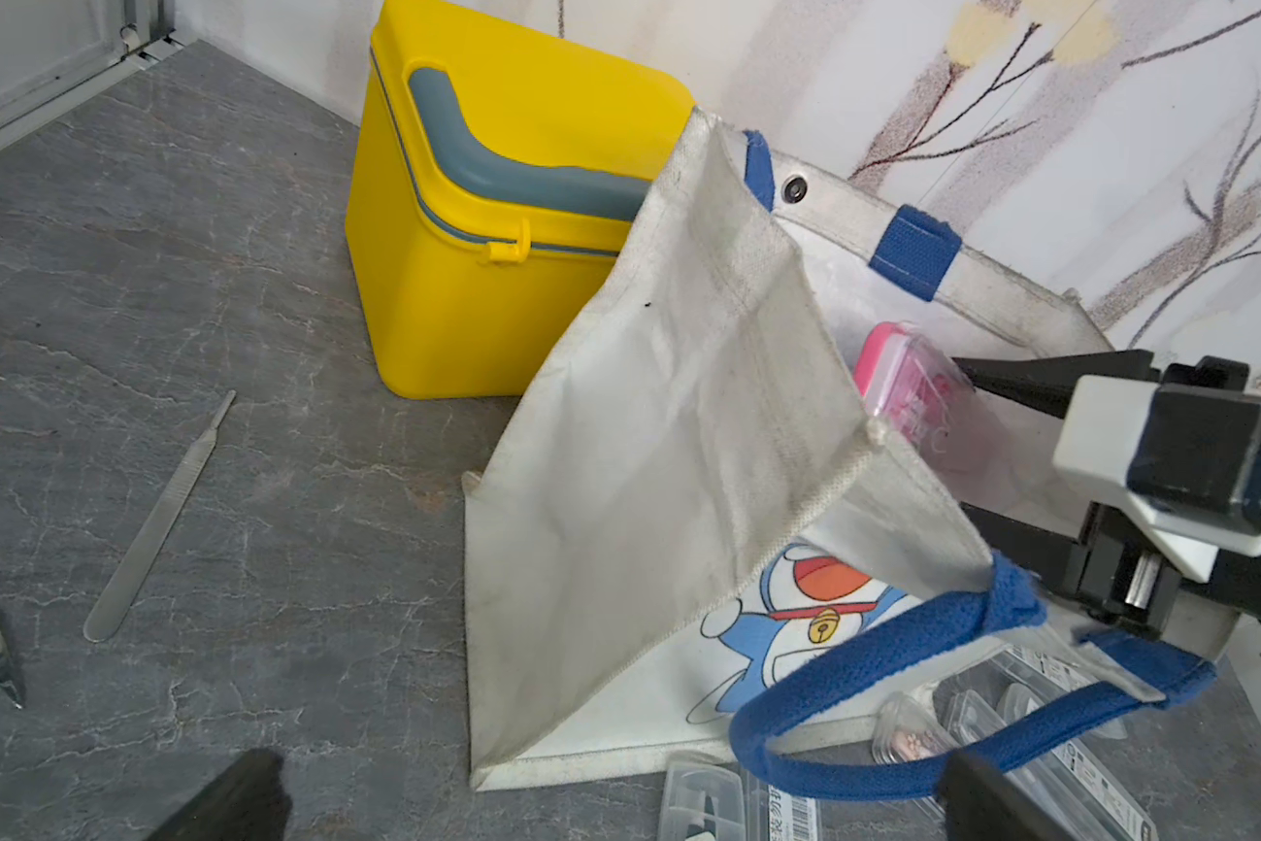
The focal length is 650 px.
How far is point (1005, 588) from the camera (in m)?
0.172
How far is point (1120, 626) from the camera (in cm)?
24.2
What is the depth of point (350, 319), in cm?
39.0
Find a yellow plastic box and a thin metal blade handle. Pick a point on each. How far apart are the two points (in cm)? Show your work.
Yellow plastic box: pixel (521, 134), depth: about 30.5 cm
Thin metal blade handle: pixel (120, 591), depth: about 26.1 cm
Offset across the image: about 24.5 cm
Depth offset = 30.5 - 26.1 = 4.4 cm
Total distance = sqrt(offset across the image^2 + depth offset^2) = sqrt(24.5^2 + 4.4^2) = 24.9 cm
